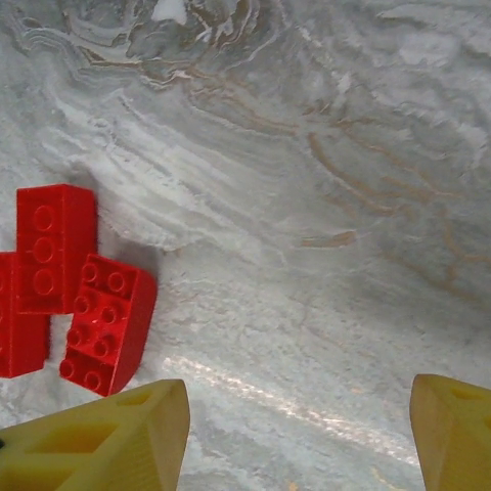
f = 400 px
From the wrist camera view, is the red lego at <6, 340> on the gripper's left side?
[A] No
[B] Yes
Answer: [B] Yes
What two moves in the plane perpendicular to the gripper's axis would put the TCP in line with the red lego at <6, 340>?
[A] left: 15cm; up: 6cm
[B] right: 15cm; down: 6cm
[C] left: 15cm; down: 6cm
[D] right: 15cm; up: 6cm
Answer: [C] left: 15cm; down: 6cm
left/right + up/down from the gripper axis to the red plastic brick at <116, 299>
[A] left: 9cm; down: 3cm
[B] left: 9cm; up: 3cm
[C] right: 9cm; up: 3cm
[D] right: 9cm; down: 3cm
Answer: [A] left: 9cm; down: 3cm
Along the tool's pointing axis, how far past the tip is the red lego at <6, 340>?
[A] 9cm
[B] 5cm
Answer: [A] 9cm
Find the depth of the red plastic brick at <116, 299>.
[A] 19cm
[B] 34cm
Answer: [A] 19cm
